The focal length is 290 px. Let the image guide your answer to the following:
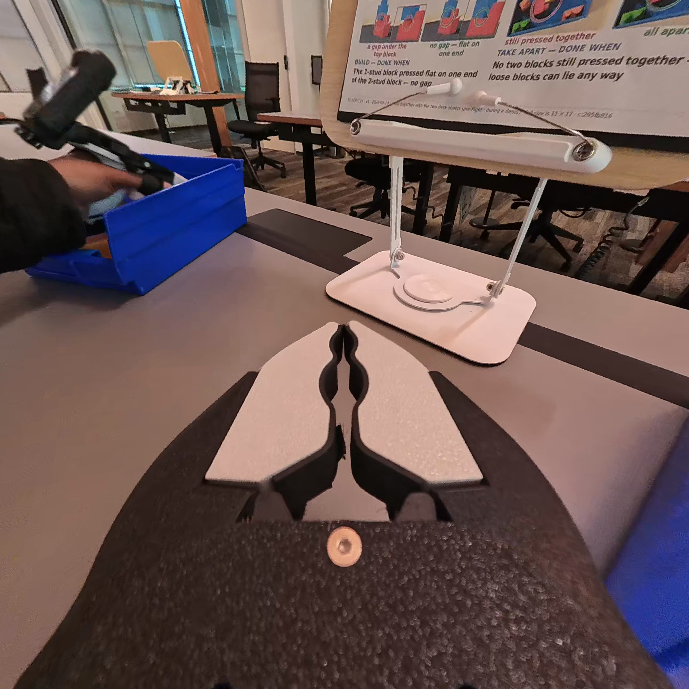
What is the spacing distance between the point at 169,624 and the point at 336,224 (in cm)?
57.4

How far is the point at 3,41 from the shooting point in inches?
165.84

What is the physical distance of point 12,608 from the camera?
14.7cm

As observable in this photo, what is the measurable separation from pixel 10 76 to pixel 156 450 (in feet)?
25.221

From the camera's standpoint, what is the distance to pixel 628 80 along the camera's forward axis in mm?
177

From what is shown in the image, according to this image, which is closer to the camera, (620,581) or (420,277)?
(620,581)

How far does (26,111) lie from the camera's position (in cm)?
30.9

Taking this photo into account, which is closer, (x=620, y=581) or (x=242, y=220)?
(x=620, y=581)

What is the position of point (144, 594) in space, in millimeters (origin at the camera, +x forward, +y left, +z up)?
(44, 30, -38)

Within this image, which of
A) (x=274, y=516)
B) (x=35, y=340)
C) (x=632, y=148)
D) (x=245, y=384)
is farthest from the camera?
(x=35, y=340)

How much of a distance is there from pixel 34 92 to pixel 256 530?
3.772 metres

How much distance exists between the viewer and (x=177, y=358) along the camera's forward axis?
281 mm

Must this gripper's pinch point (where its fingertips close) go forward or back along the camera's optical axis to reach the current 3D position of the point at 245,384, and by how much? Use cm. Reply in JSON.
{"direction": "back", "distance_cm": 5.4}

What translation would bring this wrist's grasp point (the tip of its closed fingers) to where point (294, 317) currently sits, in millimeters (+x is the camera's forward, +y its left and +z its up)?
(186, 57, 22)

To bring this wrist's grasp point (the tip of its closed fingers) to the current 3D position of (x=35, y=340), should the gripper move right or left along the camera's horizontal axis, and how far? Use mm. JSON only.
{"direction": "left", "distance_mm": 319}

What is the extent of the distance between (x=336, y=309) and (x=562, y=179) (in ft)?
0.753

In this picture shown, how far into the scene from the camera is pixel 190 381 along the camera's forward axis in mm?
259

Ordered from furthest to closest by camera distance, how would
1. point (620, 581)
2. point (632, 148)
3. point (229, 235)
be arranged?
point (229, 235) → point (632, 148) → point (620, 581)

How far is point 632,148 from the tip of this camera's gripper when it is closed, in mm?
223

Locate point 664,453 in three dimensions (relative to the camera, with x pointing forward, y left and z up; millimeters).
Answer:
(211, -234, -80)

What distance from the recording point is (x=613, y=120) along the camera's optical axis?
0.184 metres

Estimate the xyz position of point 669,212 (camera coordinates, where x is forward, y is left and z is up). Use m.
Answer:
(1.054, -1.186, 0.479)

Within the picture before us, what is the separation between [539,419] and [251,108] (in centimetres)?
448.5

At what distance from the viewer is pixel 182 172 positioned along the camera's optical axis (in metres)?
0.521

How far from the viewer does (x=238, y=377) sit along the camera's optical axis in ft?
0.865

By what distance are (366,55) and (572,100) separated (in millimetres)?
187

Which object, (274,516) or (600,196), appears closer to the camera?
(274,516)
